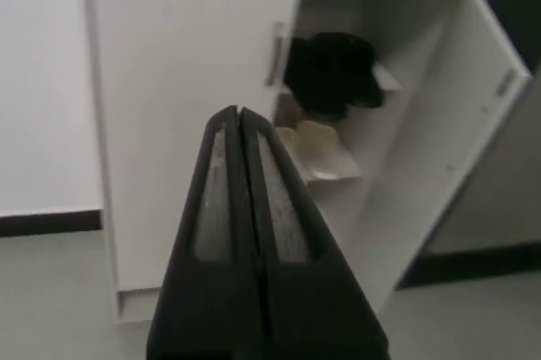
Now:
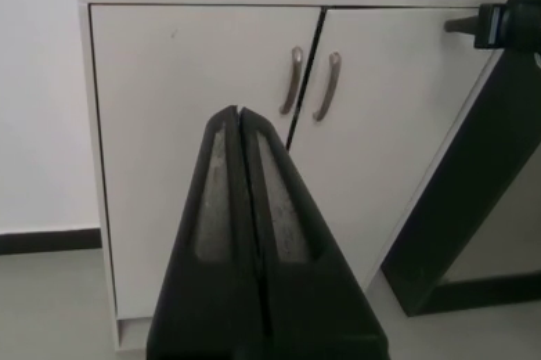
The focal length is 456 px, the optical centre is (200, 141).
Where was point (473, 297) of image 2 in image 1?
[457, 270]
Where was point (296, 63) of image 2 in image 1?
[279, 37]
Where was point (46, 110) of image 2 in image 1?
[47, 93]
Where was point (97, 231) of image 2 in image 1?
[98, 213]
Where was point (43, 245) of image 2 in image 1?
[45, 227]
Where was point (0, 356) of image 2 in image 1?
[6, 330]
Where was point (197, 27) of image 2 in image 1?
[189, 3]
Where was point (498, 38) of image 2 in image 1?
moved
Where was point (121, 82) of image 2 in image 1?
[120, 55]
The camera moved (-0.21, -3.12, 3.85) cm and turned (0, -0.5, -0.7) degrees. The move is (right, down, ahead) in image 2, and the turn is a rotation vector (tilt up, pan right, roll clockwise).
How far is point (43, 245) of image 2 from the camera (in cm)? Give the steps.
Same point in image 1: (45, 227)
Lens distortion: small
With the camera's turn undone = (45, 227) rotated by (0, 0.5, 0.7) degrees = (48, 225)
Shift in y = 225 - 245 = -20 px
Pixels from centre = 225 - 141 = 84 px
Depth = (focal length · move down - pixels from centre · move ahead) / shift = (456 · (-3.12) - 84 · 3.85) / (-20) = (-1422.72 - 323.4) / (-20) = -1746.12 / (-20) = 87.3 cm
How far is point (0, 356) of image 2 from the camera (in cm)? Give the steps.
Same point in image 1: (6, 330)
Lens distortion: small
With the camera's turn undone = (6, 330) rotated by (0, 0.5, 0.7) degrees = (8, 327)
Shift in y = 327 - 356 = -29 px
Pixels from centre = 327 - 141 = 186 px
Depth = (focal length · move down - pixels from centre · move ahead) / shift = (456 · (-3.12) - 186 · 3.85) / (-29) = (-1422.72 - 716.1) / (-29) = -2138.82 / (-29) = 73.8 cm
